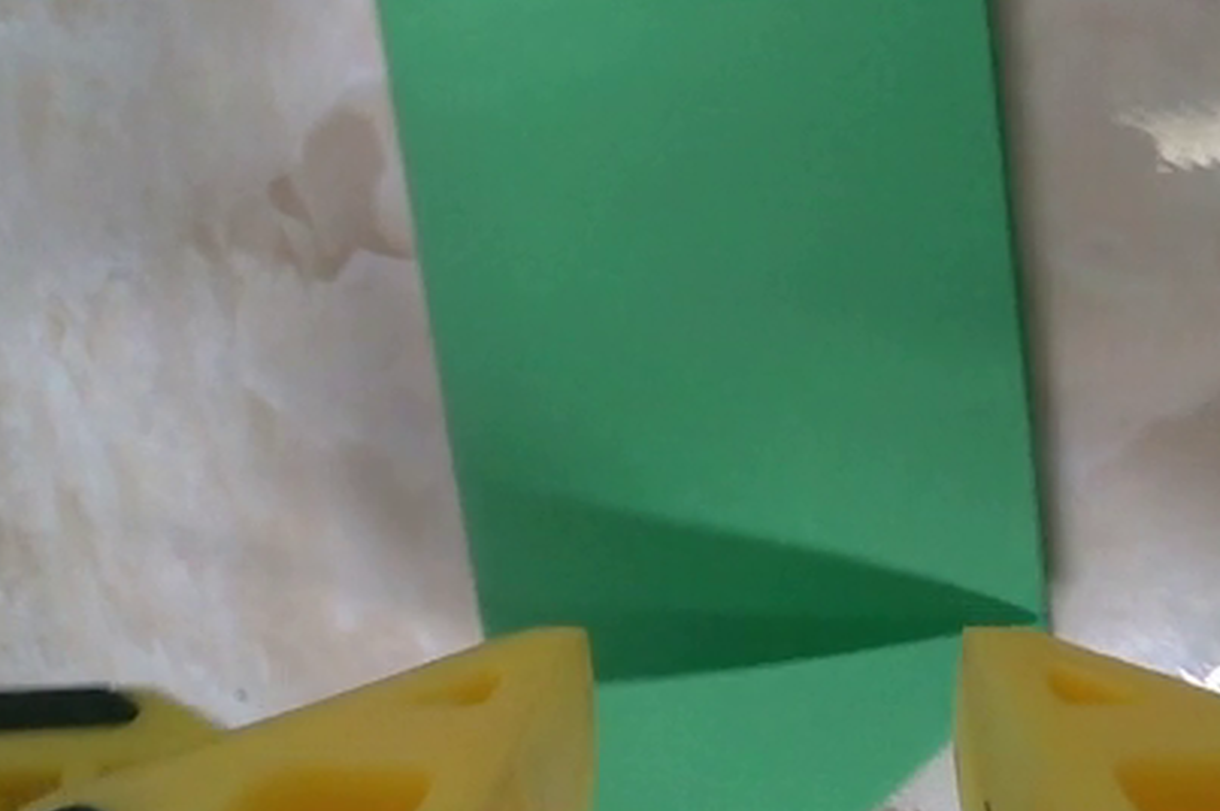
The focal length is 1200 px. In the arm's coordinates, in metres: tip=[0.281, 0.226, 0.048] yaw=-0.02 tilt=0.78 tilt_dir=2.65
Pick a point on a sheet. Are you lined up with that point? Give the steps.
Sheet: pixel (706, 158)
Going straight down, the gripper lands at: (1011, 546)
Error right in the image ≈ -0.040 m
Error up in the image ≈ 0.037 m
Image right, in the arm's axes = (cos(yaw), sin(yaw)) = (cos(-0.02), sin(-0.02)) = (1.000, -0.020)
Image up, in the arm's axes = (-sin(yaw), cos(yaw)) = (0.020, 1.000)
Move = error right × image right + error up × image up = -0.040 × (1.000, -0.020) + 0.037 × (0.020, 1.000) = (-0.039, 0.038) m
Target = tip + move = (0.281, 0.226) + (-0.039, 0.038) = (0.242, 0.264) m
Distance to move = √((-0.039)² + 0.038²) = 0.054 m
Lined up (within 0.02 m)? 0.054 ≥ 0.02, so no
